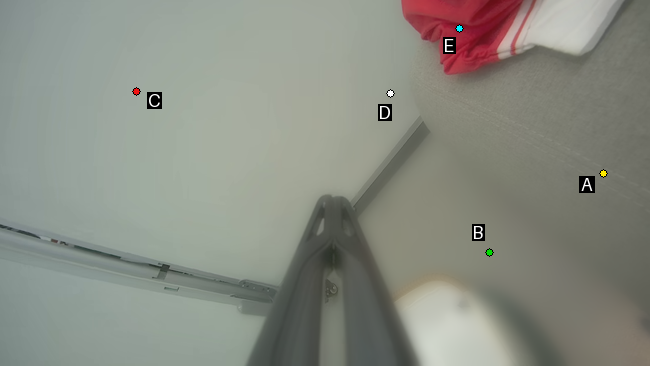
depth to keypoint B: 19 in
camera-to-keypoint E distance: 8 in
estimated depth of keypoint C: 21 in
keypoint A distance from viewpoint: 6 in
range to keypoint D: 25 in
